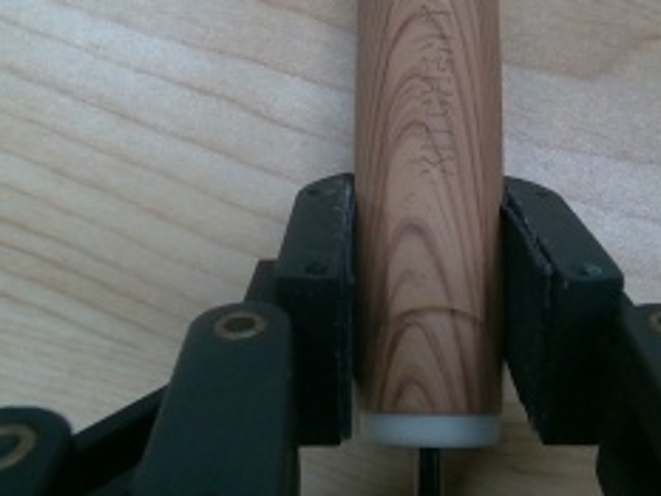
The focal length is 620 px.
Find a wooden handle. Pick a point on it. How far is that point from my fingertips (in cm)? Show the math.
Where the fingertips would meet: pixel (435, 245), depth ~ 11.2 cm
Wooden handle: pixel (426, 117), depth ~ 8.5 cm
Forward = object depth - fingertip depth = 8.5 - 11.2 = -2.7 cm
Right of the fingertips ~ -0.3 cm
Down from the fingertips ~ -1.9 cm
Straight-line distance = sqrt(forward**2 + right**2 + down**2) = sqrt((-2.7)**2 + (-0.3)**2 + (-1.9)**2) = 3.3 cm
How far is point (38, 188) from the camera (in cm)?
11.2
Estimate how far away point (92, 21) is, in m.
0.116
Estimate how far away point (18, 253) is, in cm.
11.0
